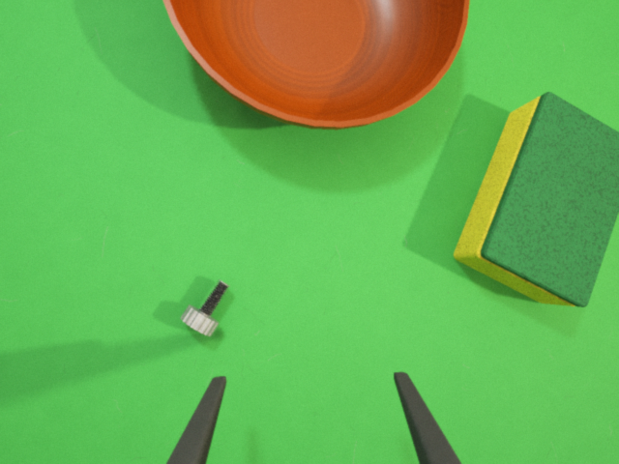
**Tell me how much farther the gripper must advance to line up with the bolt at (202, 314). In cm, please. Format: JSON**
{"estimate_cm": 4.5}

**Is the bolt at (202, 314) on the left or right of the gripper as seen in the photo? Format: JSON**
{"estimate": "left"}

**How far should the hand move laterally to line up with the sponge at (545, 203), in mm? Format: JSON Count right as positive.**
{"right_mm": 137}

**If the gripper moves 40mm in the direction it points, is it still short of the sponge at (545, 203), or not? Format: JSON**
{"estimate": true}

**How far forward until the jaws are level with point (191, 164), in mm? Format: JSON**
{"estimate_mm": 88}

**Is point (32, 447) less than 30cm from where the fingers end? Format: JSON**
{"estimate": true}

